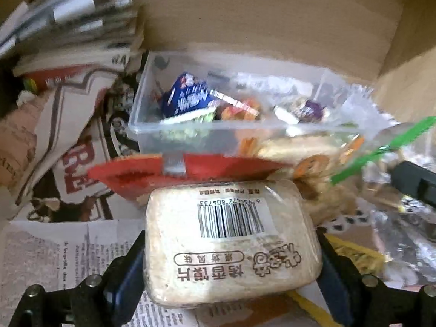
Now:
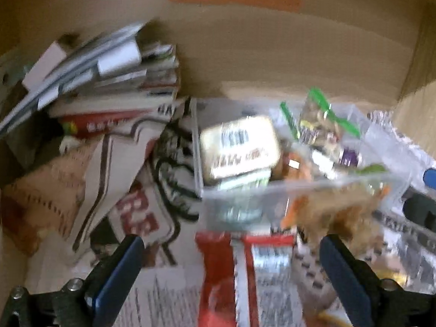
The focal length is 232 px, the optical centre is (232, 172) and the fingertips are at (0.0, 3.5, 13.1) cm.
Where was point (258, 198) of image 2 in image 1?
[202, 136]
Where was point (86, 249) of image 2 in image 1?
[26, 202]
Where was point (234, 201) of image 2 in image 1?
[174, 137]
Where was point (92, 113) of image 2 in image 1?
[51, 69]
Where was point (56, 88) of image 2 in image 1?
[14, 38]
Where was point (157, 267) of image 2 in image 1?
[91, 221]
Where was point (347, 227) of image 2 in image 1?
[311, 184]
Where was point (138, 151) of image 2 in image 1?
[89, 101]
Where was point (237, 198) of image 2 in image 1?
[178, 133]
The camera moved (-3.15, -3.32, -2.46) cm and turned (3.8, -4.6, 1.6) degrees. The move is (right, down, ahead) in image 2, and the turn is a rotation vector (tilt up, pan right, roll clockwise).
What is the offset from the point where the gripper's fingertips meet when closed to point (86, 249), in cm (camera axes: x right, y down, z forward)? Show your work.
In image 1: (26, 202)
Lens distortion: too large to triangulate
Depth by eye ≈ 18.4 cm
Right of the camera ≈ -14.2 cm
Down from the camera ≈ 7.5 cm
From the fingertips = (right, down, depth) − fingertips = (-14.2, 7.5, 18.4) − (0.0, 3.5, 13.1) = (-14.2, 4.0, 5.3) cm
If I closed now, would that point be between the fingertips? no
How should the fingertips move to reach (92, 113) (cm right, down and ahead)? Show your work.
In image 1: (51, 69)
Lens distortion: too large to triangulate
Depth by eye ≈ 25.1 cm
Right of the camera ≈ -17.9 cm
Down from the camera ≈ -7.5 cm
From the fingertips = (right, down, depth) − fingertips = (-17.9, -7.5, 25.1) − (0.0, 3.5, 13.1) = (-17.9, -11.0, 12.0) cm
If I closed now, would that point be between the fingertips? no
